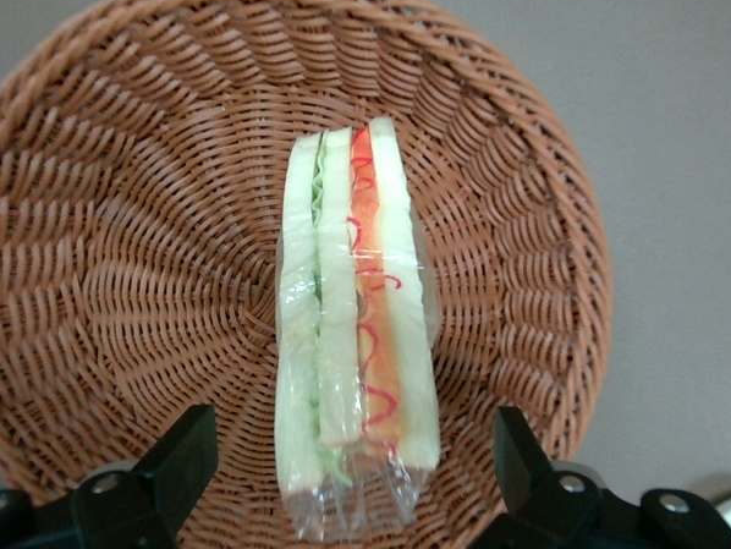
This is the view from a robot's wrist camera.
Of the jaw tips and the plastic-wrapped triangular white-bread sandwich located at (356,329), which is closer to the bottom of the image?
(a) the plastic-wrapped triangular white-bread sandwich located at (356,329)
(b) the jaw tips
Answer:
b
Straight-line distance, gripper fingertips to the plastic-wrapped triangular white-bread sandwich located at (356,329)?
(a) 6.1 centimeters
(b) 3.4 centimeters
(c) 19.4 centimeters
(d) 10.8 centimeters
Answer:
b
